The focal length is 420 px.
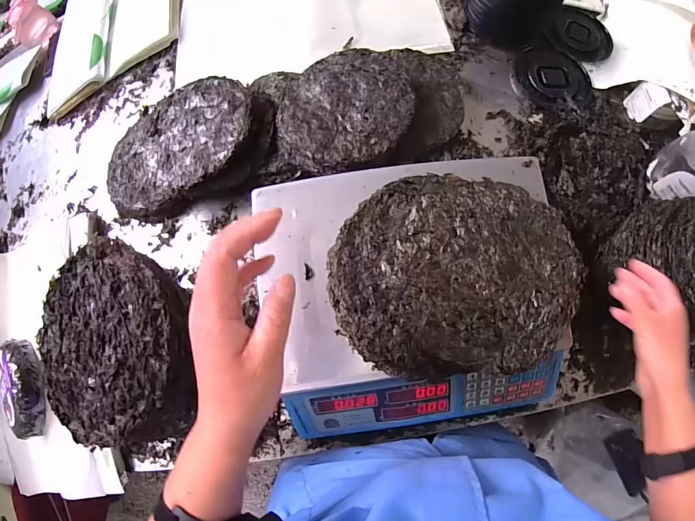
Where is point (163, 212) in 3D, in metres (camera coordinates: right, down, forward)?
(-0.309, -0.087, 0.652)

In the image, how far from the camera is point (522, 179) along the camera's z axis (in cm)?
44.8

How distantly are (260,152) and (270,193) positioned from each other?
18.3 cm

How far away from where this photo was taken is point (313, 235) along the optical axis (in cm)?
45.8

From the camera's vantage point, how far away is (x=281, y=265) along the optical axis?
0.456 meters

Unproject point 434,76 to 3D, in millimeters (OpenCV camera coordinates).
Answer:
(127, -311, 644)

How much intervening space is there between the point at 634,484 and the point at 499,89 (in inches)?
26.18

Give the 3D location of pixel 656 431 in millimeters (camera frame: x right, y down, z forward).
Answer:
(267, 147, 272)

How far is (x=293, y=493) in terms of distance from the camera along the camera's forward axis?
41.7 cm

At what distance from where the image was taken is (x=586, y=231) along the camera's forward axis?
1.912 ft

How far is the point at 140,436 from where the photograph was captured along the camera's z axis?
0.406m

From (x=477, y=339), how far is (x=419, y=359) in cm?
6.0

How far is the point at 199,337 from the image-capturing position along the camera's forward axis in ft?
0.776

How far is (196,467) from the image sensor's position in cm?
23.6

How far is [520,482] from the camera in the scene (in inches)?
10.75

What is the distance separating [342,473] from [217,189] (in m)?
0.457

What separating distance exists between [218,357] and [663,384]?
35.5 centimetres
